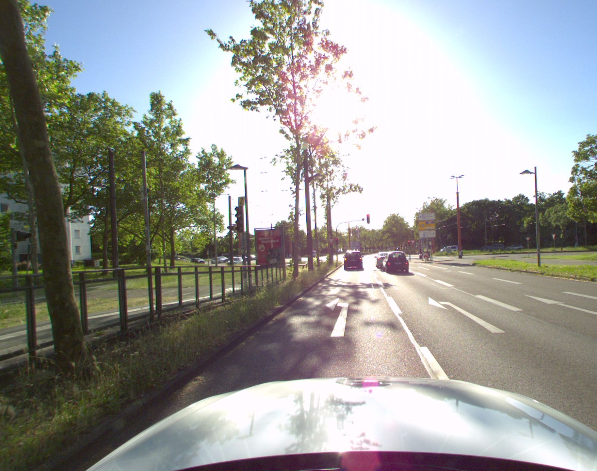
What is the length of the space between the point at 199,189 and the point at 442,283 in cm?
2919

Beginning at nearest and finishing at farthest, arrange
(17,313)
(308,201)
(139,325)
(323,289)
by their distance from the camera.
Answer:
(139,325), (17,313), (323,289), (308,201)

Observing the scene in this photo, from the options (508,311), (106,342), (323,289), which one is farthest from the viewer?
(323,289)

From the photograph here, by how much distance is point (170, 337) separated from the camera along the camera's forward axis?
16.9ft

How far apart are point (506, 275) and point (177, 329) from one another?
57.0 feet

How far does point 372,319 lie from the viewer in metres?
7.20

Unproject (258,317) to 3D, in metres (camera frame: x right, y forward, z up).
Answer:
(-0.81, 7.43, -1.78)

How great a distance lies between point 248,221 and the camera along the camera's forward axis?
12182 mm

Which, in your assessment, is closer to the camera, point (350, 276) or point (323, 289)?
point (323, 289)

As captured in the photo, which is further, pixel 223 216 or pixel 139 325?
pixel 223 216

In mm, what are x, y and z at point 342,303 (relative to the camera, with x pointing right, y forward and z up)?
(1362, 9613, -2011)

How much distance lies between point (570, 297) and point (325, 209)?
26457 mm

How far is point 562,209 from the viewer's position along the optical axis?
155ft

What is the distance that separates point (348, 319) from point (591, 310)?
5.94 m

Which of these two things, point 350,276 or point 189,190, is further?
point 189,190

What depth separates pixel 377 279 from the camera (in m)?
17.7

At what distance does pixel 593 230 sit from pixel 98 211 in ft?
303

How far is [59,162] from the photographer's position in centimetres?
398

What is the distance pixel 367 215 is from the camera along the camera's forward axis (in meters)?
37.7

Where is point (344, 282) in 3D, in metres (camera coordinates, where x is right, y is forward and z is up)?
(2.45, 16.60, -2.37)

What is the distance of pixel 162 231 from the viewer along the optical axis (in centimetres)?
2795

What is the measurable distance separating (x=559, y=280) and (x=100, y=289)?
22.1 meters

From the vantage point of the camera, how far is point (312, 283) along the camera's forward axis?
15013 mm
